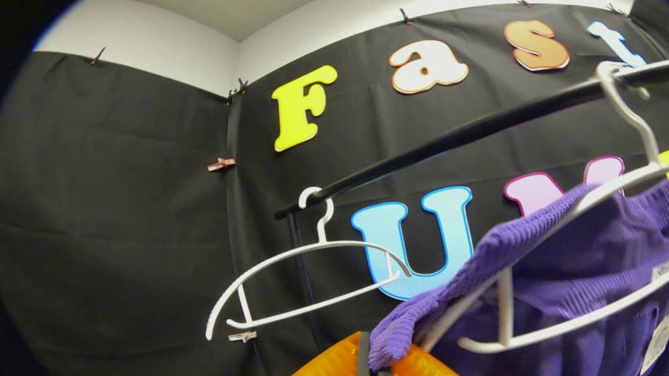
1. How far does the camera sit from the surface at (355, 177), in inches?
12.4 inches.
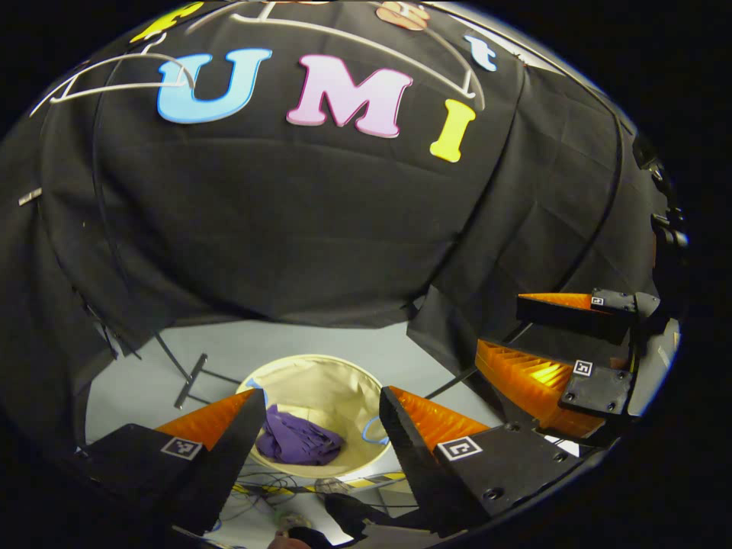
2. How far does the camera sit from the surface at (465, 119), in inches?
23.5 inches.
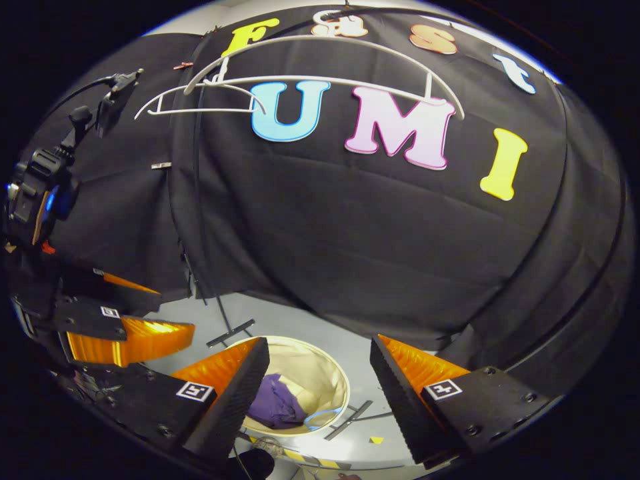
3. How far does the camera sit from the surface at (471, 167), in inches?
21.9 inches.
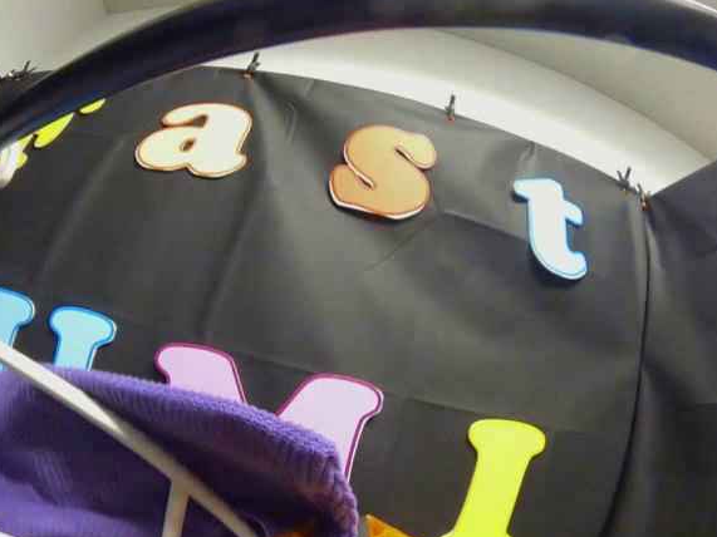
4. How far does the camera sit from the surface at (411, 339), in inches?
24.7 inches.
